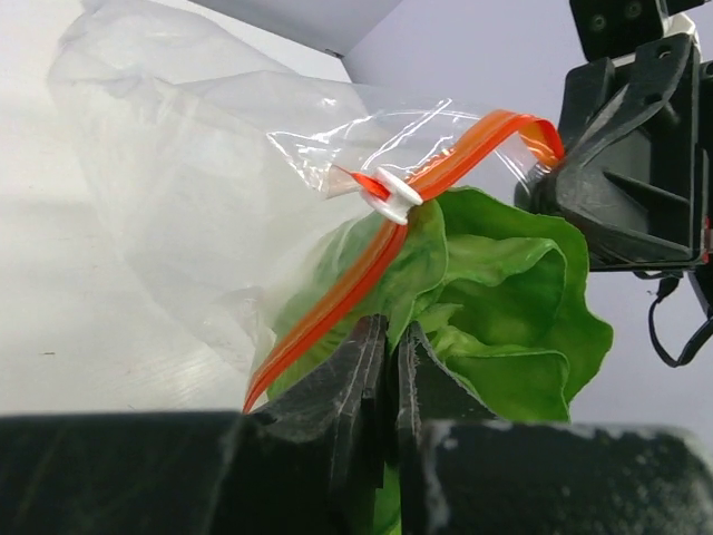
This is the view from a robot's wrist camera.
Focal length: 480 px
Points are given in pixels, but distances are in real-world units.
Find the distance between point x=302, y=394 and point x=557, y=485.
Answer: 6 cm
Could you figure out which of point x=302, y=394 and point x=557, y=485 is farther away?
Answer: point x=302, y=394
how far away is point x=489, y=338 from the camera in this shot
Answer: 16 cm
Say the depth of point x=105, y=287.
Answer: 38 cm
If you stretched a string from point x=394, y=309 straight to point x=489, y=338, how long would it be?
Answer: 5 cm
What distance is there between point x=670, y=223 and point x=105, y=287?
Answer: 37 cm
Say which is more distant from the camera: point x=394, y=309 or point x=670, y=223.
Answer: point x=670, y=223
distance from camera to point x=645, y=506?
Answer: 3 cm
